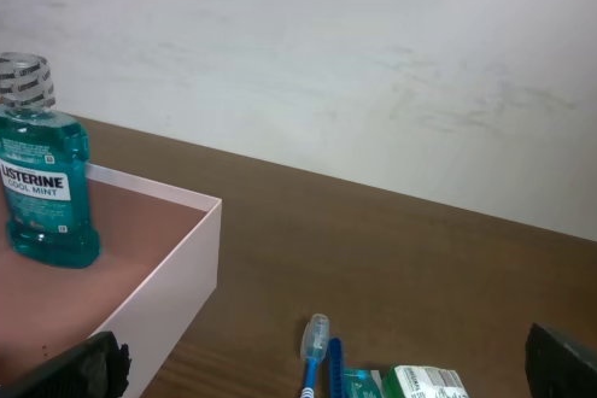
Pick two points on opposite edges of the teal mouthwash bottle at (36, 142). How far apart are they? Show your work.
Actual size ≈ 17.3 cm
Edges: (15, 54), (67, 266)
Apparent size = √((67 - 15)² + (266 - 54)²) = 218 px
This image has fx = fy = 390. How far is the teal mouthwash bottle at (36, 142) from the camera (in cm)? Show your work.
Depth = focal length · actual size / apparent size = 390 · 17.3 / 218 = 30.9 cm
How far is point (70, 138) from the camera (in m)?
0.29
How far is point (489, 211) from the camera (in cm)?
61.2
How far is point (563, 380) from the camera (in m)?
0.08
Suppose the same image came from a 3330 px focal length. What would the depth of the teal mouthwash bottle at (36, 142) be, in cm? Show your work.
Depth = focal length · actual size / apparent size = 3330 · 17.3 / 218 = 264.3 cm
